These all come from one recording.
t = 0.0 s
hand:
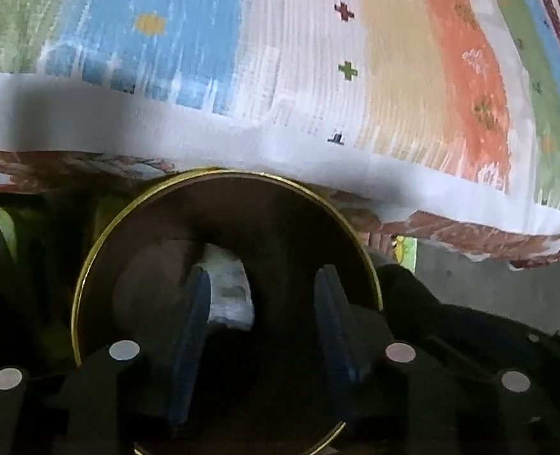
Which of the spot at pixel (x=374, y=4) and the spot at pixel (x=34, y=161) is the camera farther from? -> spot at pixel (x=374, y=4)
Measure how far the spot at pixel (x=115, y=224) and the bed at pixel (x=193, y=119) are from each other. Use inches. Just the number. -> 3.4
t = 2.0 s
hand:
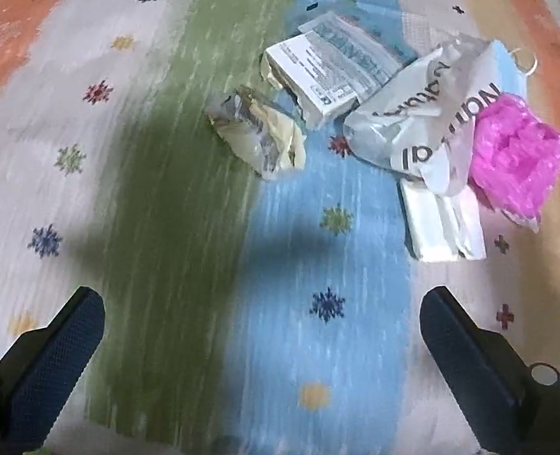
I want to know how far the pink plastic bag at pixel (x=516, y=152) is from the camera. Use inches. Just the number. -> 9.7
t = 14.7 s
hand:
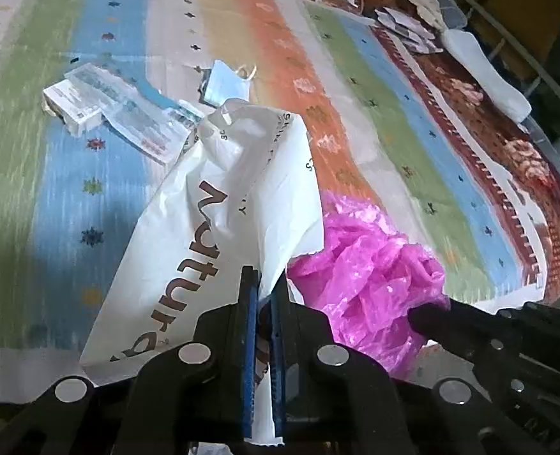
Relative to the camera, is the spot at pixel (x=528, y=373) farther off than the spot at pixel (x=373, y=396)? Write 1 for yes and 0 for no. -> 1
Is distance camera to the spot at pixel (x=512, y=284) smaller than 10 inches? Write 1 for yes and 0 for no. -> 0
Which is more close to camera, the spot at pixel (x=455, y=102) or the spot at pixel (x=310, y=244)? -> spot at pixel (x=310, y=244)
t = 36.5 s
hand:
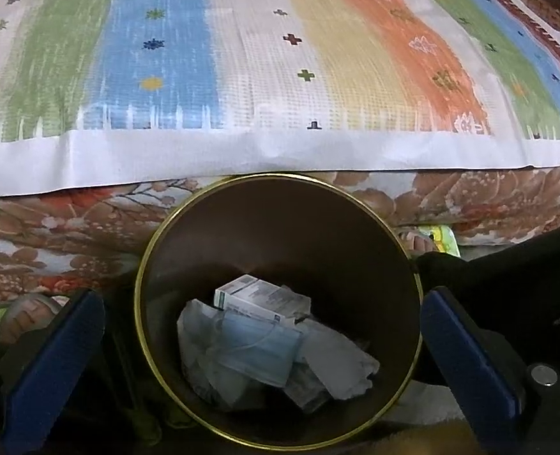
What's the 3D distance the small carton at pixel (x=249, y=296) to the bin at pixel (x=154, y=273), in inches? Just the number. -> 6.8
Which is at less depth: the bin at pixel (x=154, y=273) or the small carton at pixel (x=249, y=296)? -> bin
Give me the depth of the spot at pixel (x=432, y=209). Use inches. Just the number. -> 18.5
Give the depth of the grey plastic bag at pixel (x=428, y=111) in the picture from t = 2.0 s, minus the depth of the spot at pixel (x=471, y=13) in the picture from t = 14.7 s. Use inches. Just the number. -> -36.2
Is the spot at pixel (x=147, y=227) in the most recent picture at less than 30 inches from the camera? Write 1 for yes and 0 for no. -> 1
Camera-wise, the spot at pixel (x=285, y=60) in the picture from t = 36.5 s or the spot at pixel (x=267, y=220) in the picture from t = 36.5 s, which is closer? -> spot at pixel (x=285, y=60) in the picture from t = 36.5 s
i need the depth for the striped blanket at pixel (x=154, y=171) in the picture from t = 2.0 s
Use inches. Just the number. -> 10.0
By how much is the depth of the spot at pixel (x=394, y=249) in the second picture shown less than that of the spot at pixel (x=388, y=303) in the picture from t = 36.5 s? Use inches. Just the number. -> 4.4
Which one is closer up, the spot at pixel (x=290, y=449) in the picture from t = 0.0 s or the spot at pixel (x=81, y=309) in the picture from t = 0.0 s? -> spot at pixel (x=81, y=309) in the picture from t = 0.0 s
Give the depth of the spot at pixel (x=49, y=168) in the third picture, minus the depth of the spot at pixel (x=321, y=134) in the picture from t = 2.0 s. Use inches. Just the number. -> 2.5
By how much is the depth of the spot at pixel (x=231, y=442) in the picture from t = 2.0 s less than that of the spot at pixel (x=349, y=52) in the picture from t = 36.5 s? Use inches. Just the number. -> 7.1
